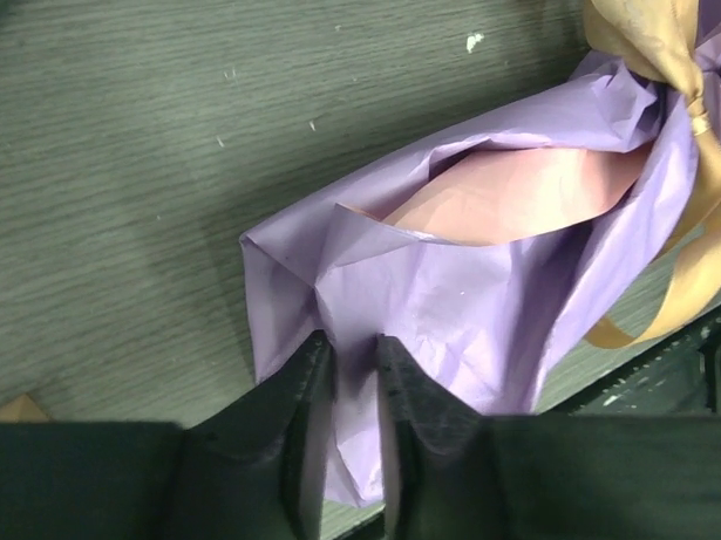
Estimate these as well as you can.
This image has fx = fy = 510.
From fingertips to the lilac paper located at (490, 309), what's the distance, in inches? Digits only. 1.8
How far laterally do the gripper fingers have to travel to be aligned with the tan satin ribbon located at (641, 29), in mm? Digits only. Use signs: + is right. 102
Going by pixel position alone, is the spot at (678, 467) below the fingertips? yes
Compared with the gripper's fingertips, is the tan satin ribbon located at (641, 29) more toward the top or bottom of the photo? top
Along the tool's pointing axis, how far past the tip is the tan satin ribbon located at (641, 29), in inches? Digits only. 3.9
